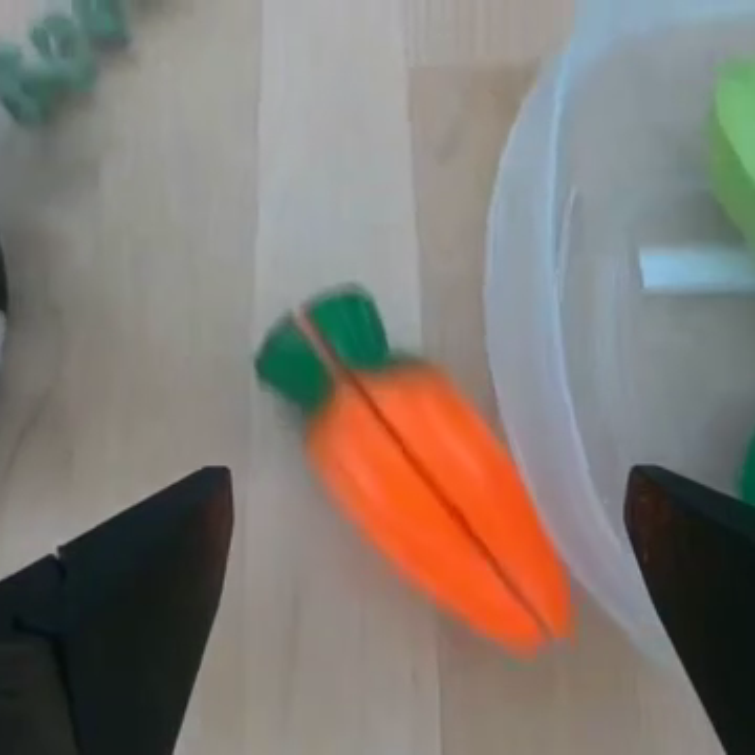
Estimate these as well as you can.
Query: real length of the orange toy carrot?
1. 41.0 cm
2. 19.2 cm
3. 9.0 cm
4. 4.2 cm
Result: 3
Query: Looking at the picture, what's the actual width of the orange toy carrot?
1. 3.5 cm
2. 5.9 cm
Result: 1
